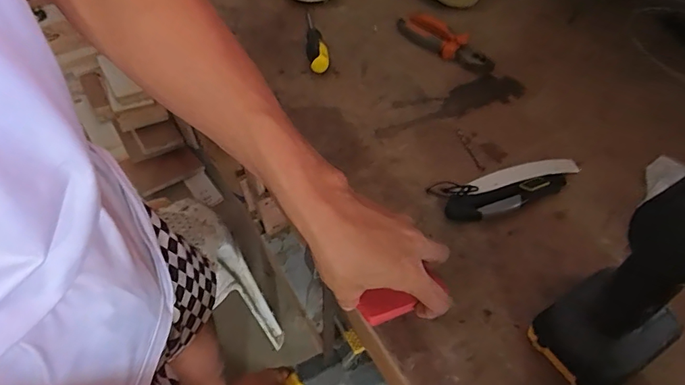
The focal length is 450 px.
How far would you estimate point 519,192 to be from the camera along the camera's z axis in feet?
1.696

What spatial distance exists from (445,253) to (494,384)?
0.391 ft

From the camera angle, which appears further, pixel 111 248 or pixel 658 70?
pixel 658 70

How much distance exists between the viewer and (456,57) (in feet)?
2.280

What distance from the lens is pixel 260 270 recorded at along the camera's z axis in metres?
1.433

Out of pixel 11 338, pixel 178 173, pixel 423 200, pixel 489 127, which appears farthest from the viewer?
pixel 178 173

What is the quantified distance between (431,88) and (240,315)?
2.899 feet

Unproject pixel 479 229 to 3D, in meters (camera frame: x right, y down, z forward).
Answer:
(0.151, 0.041, 0.500)

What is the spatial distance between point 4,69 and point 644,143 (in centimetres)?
63.8

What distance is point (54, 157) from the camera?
25.8 centimetres

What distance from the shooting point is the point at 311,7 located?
82.7cm

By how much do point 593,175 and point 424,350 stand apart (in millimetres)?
305

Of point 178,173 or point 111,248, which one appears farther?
point 178,173

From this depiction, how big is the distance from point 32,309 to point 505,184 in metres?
0.460

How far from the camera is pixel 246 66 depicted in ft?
1.045

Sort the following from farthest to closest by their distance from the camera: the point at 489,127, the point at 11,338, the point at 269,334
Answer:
1. the point at 269,334
2. the point at 489,127
3. the point at 11,338

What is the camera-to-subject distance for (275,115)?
32.1 cm

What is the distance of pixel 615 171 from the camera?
1.775 feet

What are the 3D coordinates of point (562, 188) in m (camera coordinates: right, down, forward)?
(0.255, -0.005, 0.526)

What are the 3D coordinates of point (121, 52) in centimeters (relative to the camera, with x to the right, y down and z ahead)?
(-14.4, -9.1, 29.6)

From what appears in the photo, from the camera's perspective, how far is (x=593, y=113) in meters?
0.620

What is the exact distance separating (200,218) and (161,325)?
60.7 centimetres

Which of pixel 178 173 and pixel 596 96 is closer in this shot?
pixel 596 96
